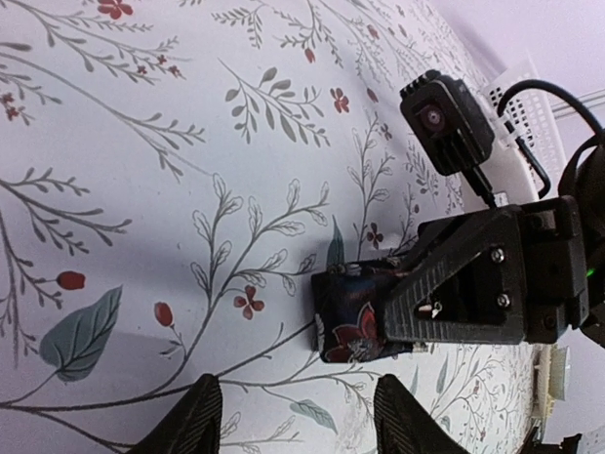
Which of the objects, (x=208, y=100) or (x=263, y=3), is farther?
(x=263, y=3)

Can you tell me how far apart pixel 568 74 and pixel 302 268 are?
0.812 m

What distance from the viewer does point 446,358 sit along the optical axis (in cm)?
22.1

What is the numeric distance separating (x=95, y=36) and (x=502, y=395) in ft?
1.574

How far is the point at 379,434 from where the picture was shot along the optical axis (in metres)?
0.087

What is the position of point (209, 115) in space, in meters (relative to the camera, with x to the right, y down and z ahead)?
(-0.036, -0.043, 0.120)

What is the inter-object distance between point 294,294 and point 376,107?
0.139 metres

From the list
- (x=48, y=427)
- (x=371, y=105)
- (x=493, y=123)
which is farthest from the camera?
(x=371, y=105)

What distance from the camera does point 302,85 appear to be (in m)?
0.161

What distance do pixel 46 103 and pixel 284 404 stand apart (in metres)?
0.139

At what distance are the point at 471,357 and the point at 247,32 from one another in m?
0.300

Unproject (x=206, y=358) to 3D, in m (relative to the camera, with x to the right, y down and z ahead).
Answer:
(-0.032, 0.045, 0.103)

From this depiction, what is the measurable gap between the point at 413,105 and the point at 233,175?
102 mm

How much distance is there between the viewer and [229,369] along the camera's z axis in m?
0.108

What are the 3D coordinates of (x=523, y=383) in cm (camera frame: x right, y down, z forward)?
(35.5, 25.2, 41.4)

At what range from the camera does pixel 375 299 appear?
0.125 m

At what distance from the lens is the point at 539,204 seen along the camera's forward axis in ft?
0.444

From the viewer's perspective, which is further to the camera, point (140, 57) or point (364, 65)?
point (364, 65)

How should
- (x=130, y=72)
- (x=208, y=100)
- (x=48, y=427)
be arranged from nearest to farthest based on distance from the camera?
1. (x=48, y=427)
2. (x=130, y=72)
3. (x=208, y=100)

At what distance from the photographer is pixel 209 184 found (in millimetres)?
116

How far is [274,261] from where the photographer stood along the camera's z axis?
0.130m

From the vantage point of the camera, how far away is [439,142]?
160 millimetres

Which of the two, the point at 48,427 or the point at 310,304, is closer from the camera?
the point at 48,427
